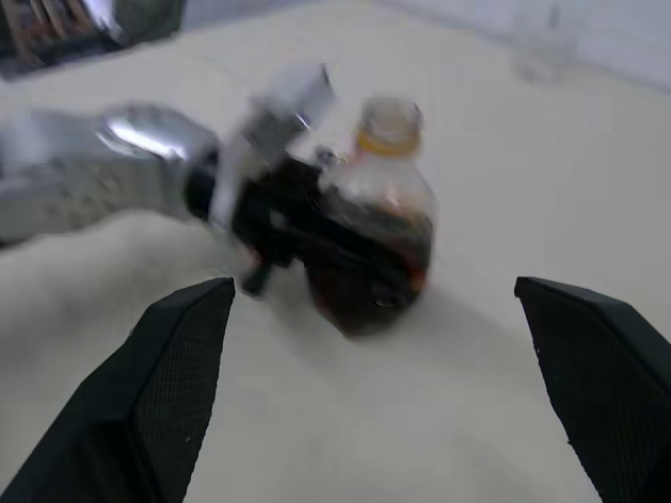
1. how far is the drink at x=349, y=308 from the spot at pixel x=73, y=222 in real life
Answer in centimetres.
17.0 centimetres
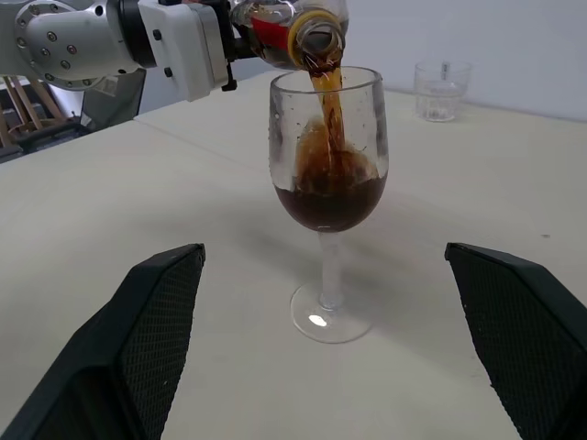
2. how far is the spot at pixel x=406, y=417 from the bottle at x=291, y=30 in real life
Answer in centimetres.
22.5 centimetres
